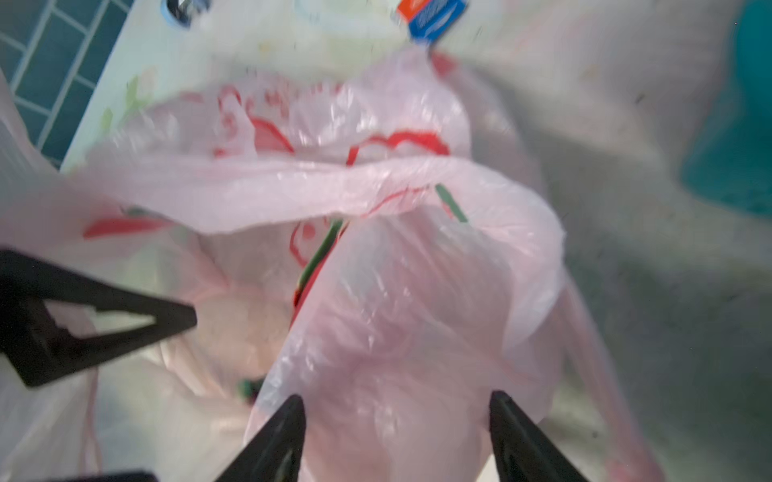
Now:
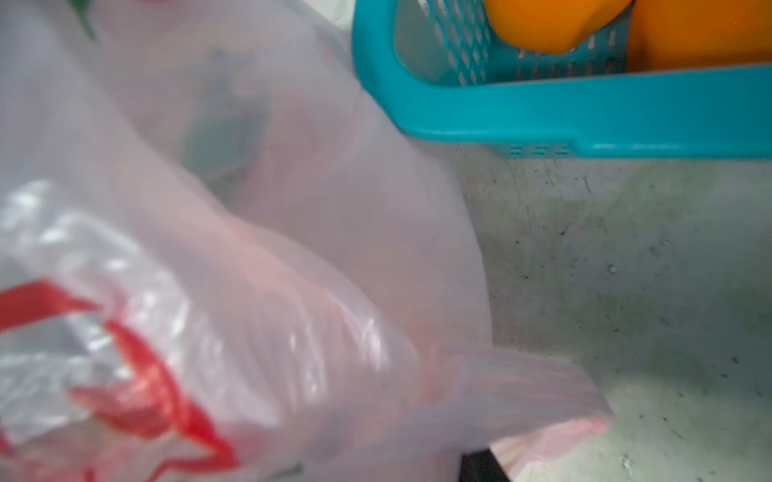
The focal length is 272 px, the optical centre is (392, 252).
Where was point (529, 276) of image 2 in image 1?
[675, 326]
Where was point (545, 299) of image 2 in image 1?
[686, 355]
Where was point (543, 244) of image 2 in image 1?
[705, 301]
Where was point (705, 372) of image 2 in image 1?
out of view
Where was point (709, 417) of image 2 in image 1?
out of view
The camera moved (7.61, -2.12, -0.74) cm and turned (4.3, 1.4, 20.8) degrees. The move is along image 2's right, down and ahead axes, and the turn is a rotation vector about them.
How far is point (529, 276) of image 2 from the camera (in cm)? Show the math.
Same point in image 1: (675, 326)
Lens distortion: small
With the camera's turn undone = (675, 326) rotated by (-4.3, -1.4, -20.8) degrees = (675, 242)
Shift in x = 675 - 529 = 146 px
Pixels from centre = 675 - 392 = 283 px
Depth = (focal length * move right - pixels from centre * move ahead) / shift = (272 * 7.61 - 283 * (-0.74)) / 146 = (2069.92 - (-209.42)) / 146 = 2279.34 / 146 = 15.6 cm
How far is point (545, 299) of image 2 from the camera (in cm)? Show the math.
Same point in image 1: (686, 355)
Lens distortion: small
With the camera's turn undone = (686, 355) rotated by (-4.3, -1.4, -20.8) degrees = (697, 265)
Shift in x = 697 - 545 = 152 px
Pixels from centre = 697 - 392 = 305 px
Depth = (focal length * move right - pixels from centre * move ahead) / shift = (272 * 7.61 - 305 * (-0.74)) / 152 = (2069.92 - (-225.7)) / 152 = 2295.62 / 152 = 15.1 cm
